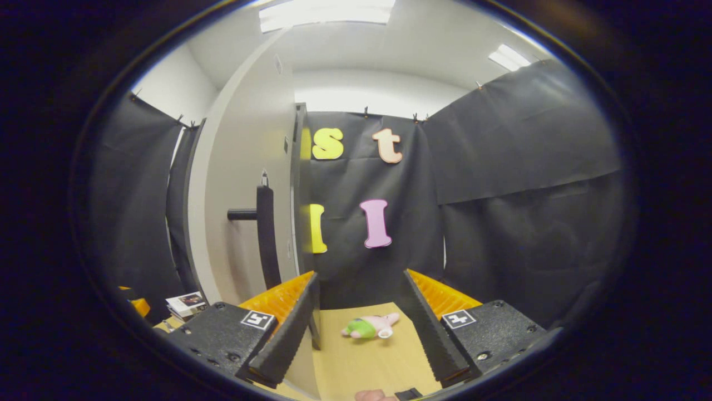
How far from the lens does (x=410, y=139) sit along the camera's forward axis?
1131 millimetres

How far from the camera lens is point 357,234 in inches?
40.26

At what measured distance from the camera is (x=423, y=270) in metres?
1.033

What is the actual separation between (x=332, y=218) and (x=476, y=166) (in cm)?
87.5

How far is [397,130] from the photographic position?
1146mm

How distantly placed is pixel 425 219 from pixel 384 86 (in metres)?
1.569

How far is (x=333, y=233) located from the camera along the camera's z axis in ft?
3.298

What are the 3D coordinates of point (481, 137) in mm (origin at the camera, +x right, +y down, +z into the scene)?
(660, -401, 716)

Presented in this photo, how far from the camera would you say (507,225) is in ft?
2.053

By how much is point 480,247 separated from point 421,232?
39.0 cm

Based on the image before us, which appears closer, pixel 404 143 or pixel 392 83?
pixel 404 143

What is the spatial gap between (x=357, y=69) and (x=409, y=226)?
205.9 cm

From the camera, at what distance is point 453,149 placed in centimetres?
91.5

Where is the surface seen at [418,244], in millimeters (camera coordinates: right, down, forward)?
(386, 286, 1047)

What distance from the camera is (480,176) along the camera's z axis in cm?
76.4

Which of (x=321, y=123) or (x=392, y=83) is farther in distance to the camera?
(x=392, y=83)

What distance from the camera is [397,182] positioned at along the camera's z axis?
3.526 feet

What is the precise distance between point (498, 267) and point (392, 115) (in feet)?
4.473

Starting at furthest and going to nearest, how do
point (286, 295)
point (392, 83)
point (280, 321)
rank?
1. point (392, 83)
2. point (286, 295)
3. point (280, 321)

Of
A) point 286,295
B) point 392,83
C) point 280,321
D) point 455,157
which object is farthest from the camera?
point 392,83

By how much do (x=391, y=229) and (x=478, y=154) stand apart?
70.3 centimetres

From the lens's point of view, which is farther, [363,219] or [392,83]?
[392,83]

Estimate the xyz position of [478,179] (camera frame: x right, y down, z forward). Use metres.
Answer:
(0.641, -0.149, 0.781)
